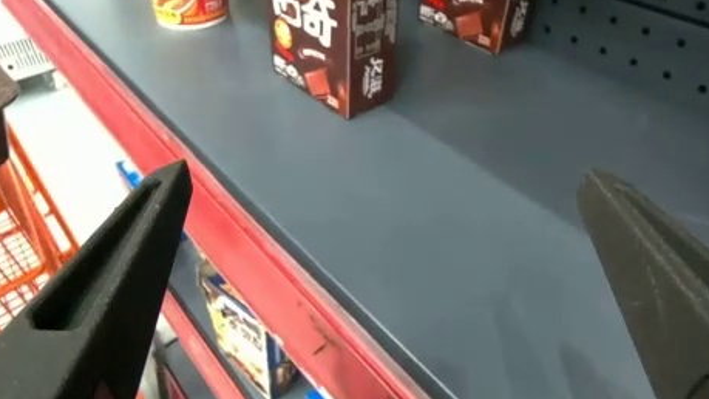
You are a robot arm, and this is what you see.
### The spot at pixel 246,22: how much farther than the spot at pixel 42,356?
Around 40.2 cm, I think.

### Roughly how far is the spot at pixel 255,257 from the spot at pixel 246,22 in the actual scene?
Around 27.3 cm, point to point.

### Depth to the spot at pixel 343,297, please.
Its depth is about 26.1 cm.

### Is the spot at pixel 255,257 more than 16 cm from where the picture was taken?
Yes.

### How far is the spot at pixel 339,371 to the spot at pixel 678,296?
Best guess: 19.4 cm.

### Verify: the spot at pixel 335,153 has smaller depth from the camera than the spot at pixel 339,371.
No.

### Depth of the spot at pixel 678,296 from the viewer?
Approximately 8.7 cm.

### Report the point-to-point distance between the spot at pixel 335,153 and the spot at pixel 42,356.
Around 27.6 cm.

